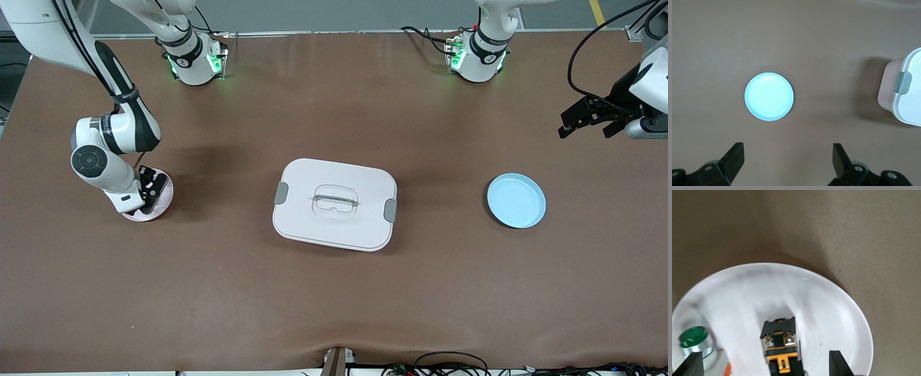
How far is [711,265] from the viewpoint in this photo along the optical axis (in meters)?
0.178

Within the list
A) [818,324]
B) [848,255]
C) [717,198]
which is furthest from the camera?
[818,324]

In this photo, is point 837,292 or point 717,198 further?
point 837,292

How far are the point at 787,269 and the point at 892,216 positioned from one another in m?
0.091

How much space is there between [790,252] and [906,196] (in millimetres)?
97

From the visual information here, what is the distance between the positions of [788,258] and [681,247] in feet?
0.295

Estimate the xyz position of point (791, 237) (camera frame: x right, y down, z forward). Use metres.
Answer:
(-0.004, -0.037, 0.172)

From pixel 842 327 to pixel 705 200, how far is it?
15.8 cm

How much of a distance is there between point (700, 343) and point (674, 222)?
0.336 ft

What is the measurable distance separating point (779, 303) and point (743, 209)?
0.086 meters

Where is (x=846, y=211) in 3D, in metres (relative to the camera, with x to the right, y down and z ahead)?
(0.038, -0.055, 0.166)

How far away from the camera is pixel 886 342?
0.708 feet

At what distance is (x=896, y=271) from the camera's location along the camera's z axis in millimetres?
187

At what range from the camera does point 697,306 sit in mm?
185

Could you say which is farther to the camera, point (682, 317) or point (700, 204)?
point (682, 317)

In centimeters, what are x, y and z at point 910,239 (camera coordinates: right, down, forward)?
(9.1, -3.5, 17.7)

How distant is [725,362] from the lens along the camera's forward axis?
8.07 inches

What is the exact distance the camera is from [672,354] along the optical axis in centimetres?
18.7

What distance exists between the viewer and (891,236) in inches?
6.91

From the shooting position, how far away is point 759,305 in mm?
192

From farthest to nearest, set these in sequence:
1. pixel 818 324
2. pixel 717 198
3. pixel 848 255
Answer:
pixel 818 324, pixel 848 255, pixel 717 198

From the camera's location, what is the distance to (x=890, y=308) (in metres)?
0.201

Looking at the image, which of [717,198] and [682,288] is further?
[682,288]
